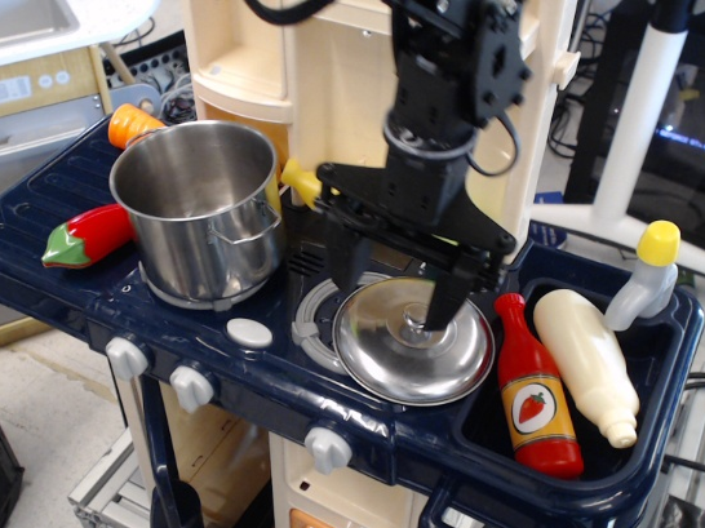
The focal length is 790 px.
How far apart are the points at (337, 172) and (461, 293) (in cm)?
8.3
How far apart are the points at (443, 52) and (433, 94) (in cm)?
1.7
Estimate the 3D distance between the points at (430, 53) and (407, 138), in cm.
3.6
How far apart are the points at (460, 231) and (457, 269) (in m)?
0.018
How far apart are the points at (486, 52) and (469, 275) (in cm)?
11.2
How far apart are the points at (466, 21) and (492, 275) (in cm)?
13.4
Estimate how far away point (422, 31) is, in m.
0.324
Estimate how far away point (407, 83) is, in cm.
31.6
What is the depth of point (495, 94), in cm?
31.3
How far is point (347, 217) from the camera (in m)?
0.385
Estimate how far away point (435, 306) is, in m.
0.388
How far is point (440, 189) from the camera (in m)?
0.343
